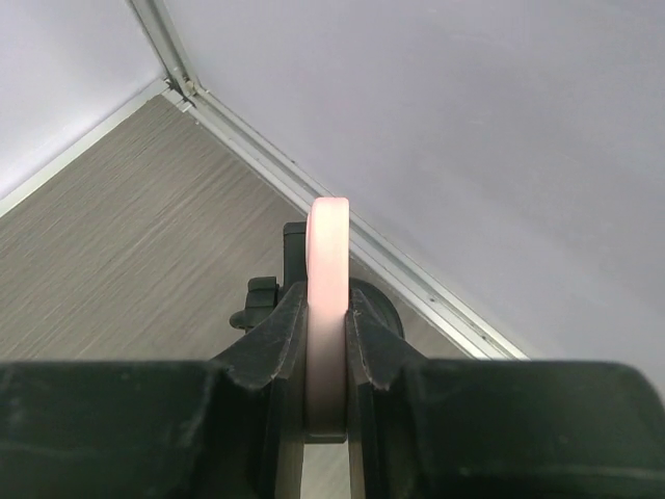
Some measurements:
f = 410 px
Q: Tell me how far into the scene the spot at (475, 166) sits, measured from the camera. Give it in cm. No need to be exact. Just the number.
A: 28
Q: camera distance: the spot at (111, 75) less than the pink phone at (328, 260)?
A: No
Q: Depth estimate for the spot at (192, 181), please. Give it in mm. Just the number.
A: 486
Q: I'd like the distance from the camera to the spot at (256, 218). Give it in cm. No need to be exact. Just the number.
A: 47
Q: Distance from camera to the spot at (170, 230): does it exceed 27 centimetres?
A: Yes
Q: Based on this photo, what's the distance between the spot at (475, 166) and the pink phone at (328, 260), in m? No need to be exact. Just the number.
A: 0.19
